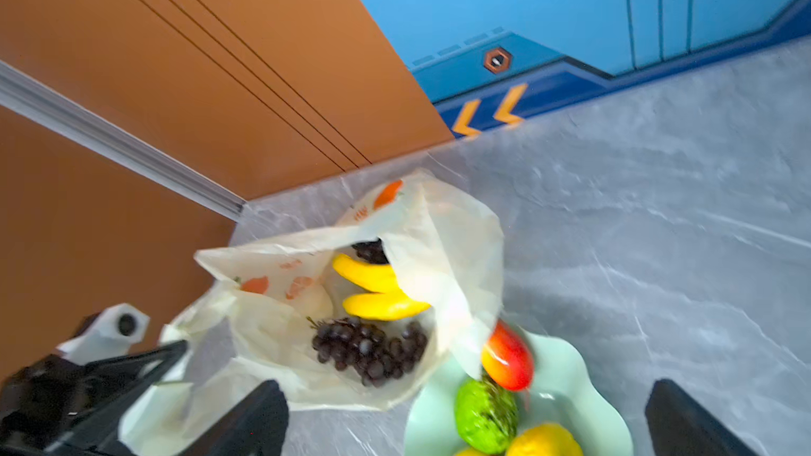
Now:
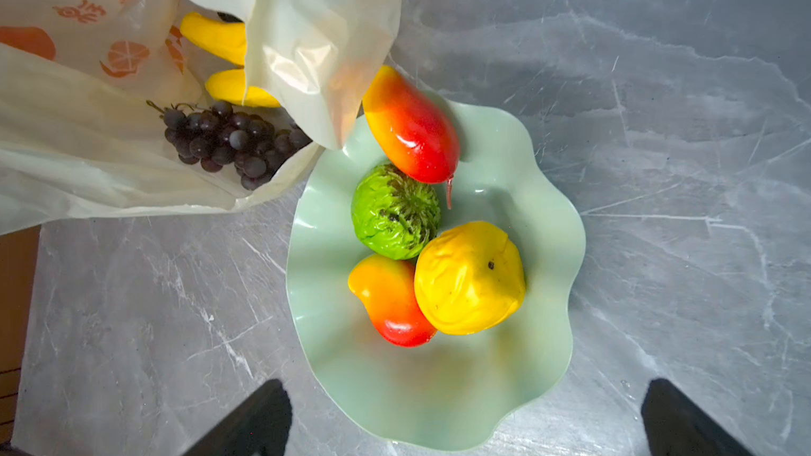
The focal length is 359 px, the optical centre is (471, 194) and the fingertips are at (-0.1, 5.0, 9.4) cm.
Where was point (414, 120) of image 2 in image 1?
[505, 346]
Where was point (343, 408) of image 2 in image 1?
out of view
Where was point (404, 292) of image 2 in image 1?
out of view
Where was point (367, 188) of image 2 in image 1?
[469, 393]
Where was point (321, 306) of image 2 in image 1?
out of view
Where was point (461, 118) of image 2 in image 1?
[534, 343]
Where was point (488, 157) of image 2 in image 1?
[553, 371]
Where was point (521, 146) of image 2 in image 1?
[577, 366]
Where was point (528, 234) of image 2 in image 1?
[588, 434]
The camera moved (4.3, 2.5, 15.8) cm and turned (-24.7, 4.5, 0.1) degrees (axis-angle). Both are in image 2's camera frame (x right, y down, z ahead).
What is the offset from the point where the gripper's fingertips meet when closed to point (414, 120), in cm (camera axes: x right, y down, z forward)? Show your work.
Match in image 1: (505, 346)
Lens distortion: small, but non-square pixels can throw off triangulation
Estimated depth ≈ 22.8 cm
Right of the camera ≈ -3.6 cm
Down from the camera ≈ -4.4 cm
Offset = (right, down, depth) - fingertips = (-3.6, -4.4, 22.8) - (-0.1, 5.0, 9.4) = (-3.5, -9.4, 13.4) cm
Between the fingers? no
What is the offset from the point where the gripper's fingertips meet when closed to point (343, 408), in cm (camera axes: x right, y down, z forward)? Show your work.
Match in image 1: out of view, so can't triangulate
Estimated depth ≈ 25.1 cm
Right of the camera ≈ -8.9 cm
Down from the camera ≈ 14.1 cm
Offset = (right, down, depth) - fingertips = (-8.9, 14.1, 25.1) - (-0.1, 5.0, 9.4) = (-8.8, 9.1, 15.7) cm
Between the fingers? no
